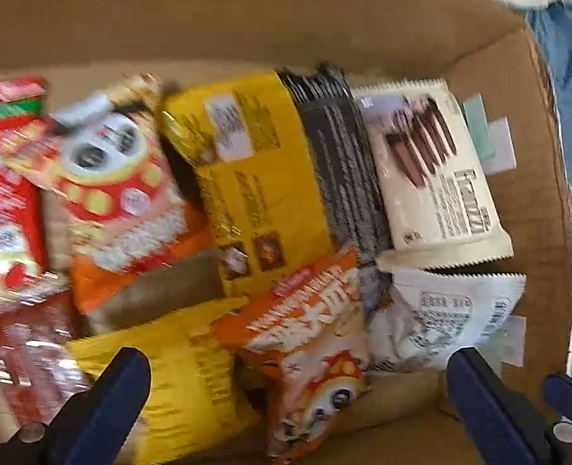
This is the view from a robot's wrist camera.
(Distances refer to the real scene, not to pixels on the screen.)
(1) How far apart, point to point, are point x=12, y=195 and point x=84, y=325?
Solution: About 7.8 centimetres.
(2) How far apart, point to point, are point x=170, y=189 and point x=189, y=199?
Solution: About 1.4 centimetres.
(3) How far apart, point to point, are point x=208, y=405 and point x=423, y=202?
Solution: About 14.5 centimetres.
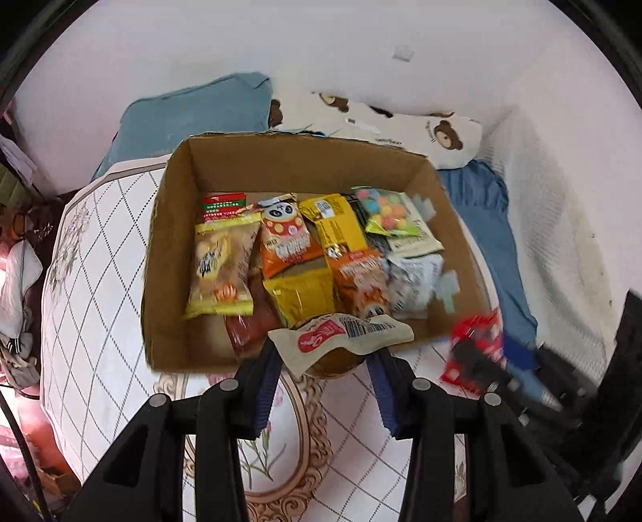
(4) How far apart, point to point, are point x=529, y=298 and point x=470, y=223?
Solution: About 48.5 centimetres.
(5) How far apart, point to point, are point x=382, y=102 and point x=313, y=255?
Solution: About 101.1 centimetres.
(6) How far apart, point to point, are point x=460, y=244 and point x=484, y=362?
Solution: About 19.1 centimetres.
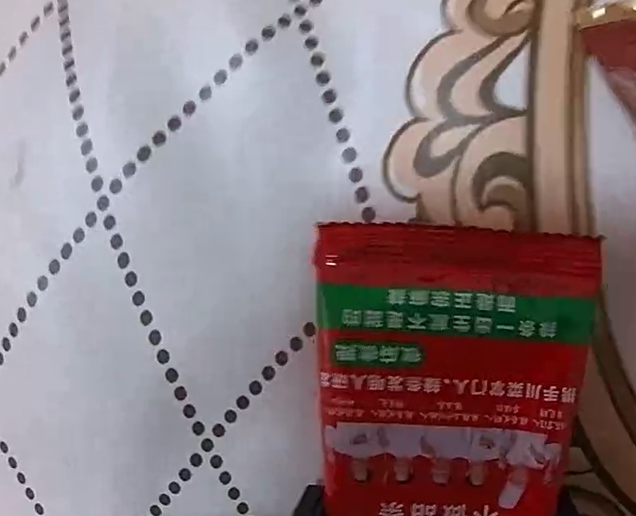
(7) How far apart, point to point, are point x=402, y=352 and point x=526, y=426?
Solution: About 2.6 centimetres.
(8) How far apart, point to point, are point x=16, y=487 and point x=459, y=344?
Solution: About 14.7 centimetres.
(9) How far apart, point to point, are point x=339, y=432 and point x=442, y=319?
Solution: About 2.8 centimetres.
